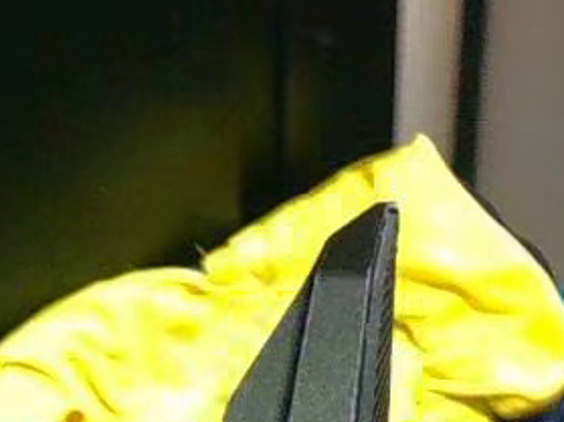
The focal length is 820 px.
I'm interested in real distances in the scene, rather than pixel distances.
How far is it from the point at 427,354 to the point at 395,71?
225mm

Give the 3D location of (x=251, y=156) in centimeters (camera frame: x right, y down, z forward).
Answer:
(-1.7, -3.4, 50.7)

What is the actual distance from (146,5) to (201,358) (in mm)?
183

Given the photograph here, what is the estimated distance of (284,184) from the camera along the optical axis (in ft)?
1.727

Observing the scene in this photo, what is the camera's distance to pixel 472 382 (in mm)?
362

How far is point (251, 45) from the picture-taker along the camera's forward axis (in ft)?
1.569

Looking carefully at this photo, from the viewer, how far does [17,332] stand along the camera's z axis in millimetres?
466

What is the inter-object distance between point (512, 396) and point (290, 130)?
0.746 ft

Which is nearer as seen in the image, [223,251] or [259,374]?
[259,374]

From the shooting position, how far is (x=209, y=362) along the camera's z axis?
42.3 centimetres

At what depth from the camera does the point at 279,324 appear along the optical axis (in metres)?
0.089

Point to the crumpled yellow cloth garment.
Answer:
[211,400]

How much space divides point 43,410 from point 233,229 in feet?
0.533

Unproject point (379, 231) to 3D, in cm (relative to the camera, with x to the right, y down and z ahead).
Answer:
(1.1, 0.2, 9.6)

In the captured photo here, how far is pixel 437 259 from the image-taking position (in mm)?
410

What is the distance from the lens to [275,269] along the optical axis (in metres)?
0.461

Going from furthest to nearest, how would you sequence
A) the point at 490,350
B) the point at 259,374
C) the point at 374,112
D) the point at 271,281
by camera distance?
the point at 374,112, the point at 271,281, the point at 490,350, the point at 259,374
